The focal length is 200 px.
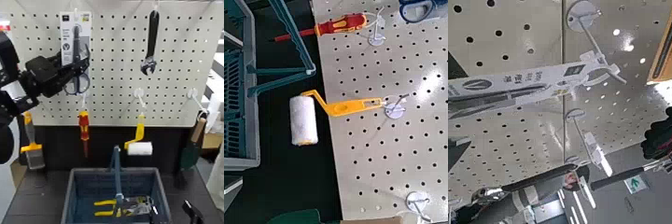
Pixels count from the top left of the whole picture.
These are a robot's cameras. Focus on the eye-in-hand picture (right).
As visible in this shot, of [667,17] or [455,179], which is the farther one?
[455,179]

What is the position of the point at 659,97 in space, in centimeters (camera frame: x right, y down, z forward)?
(20.1, -2.9, 41.4)

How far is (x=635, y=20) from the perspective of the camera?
24.9 centimetres

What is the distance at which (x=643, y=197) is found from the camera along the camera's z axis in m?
2.496

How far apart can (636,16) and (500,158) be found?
31.1 centimetres

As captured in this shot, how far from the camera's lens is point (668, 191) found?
6.971 ft

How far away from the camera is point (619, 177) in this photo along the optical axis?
1.566ft

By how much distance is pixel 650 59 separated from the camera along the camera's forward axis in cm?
31.5

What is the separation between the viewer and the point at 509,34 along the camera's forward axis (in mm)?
206

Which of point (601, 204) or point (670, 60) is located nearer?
point (670, 60)

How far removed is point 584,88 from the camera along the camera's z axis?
309mm

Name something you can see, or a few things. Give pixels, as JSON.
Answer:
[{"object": "card", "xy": [514, 86]}]

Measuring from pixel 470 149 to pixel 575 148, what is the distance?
218 millimetres

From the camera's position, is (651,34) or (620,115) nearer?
(651,34)

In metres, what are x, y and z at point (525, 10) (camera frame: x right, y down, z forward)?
(-0.034, -0.098, 0.195)

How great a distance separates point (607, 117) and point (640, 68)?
0.381ft

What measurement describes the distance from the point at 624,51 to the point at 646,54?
0.043m

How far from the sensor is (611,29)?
246 mm
